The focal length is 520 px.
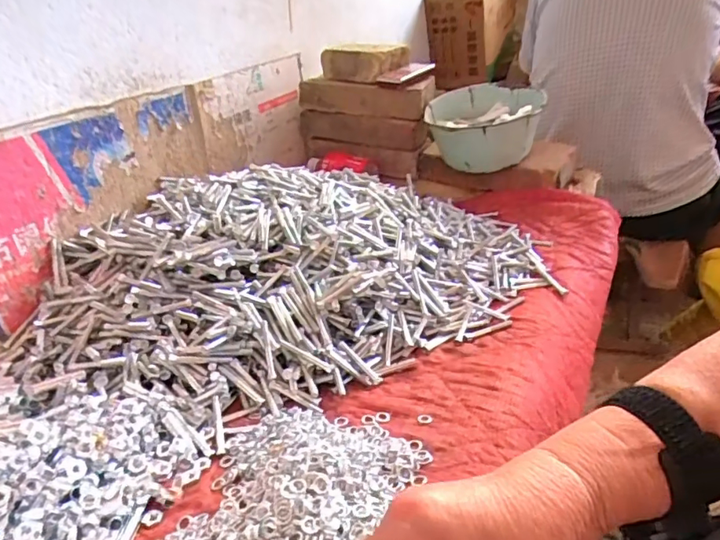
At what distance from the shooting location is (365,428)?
17.75 inches

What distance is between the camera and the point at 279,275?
0.567 meters

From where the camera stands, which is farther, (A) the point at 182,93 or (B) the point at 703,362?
(A) the point at 182,93

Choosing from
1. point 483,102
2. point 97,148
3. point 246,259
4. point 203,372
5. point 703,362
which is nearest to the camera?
point 703,362

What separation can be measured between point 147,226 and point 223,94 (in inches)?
12.65

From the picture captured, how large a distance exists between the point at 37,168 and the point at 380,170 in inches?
23.17

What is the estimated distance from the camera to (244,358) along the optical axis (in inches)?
20.48

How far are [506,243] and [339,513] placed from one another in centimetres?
46.1

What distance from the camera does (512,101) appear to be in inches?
35.68

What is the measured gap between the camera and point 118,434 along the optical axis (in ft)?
1.402

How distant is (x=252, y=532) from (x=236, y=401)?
162 millimetres

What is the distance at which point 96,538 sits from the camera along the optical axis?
14.22 inches

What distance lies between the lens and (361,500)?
37.5 cm

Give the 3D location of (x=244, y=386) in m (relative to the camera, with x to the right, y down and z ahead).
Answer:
(-0.111, 0.112, 0.500)

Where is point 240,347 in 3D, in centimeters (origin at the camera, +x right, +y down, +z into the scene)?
(-11.8, 7.6, 51.0)

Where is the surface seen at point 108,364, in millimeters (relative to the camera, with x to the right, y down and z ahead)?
(-237, 89, 490)

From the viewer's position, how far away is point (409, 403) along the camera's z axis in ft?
1.585

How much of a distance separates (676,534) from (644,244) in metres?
0.914

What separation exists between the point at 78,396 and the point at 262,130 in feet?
1.909

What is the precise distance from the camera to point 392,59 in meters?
0.895

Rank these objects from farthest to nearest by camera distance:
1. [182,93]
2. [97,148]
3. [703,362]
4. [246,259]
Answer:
[182,93], [97,148], [246,259], [703,362]

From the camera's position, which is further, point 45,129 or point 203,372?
point 45,129
